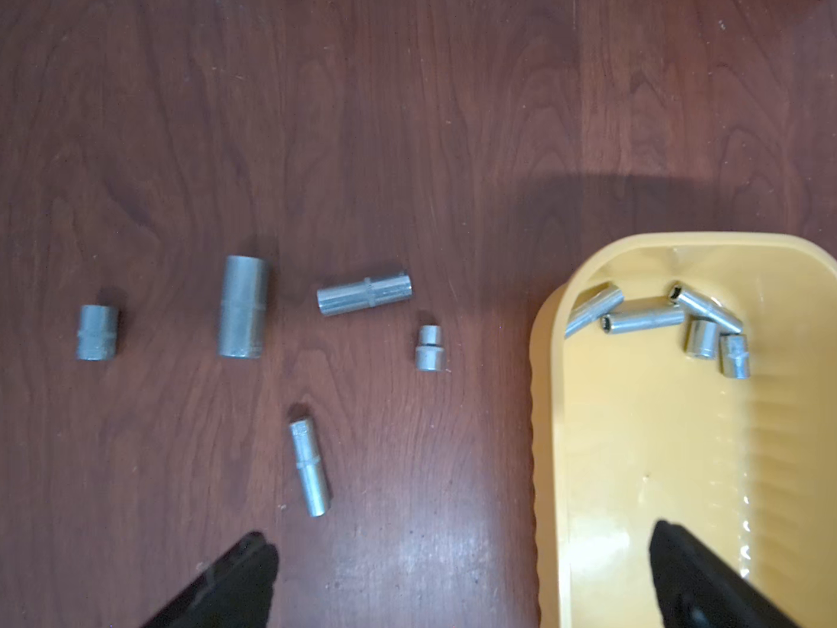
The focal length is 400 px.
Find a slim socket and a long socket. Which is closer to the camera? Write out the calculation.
Slim socket: at (691, 300), depth ≈ 23.7 cm
Long socket: at (308, 463), depth ≈ 20.0 cm
Comparison: 20.0 < 23.7
Closer to the camera: long socket
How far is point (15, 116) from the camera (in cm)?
19.3
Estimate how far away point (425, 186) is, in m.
0.225
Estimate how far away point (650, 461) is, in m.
0.238
